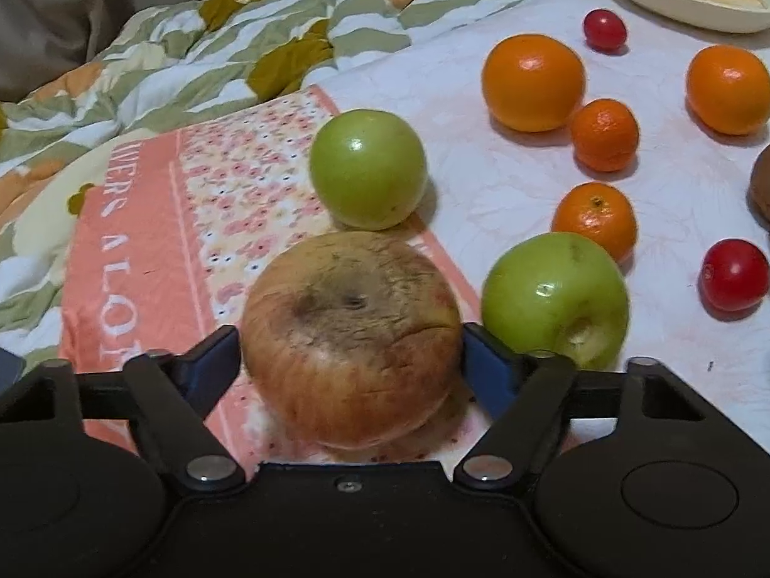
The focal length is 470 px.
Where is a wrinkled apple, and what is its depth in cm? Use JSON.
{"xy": [353, 342], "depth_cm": 11.8}
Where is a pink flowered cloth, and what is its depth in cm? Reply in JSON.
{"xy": [250, 191], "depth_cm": 26.8}
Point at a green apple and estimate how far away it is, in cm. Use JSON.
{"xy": [554, 298], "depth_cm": 12.8}
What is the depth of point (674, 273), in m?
0.17
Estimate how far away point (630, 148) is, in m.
0.20
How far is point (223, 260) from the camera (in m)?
0.24
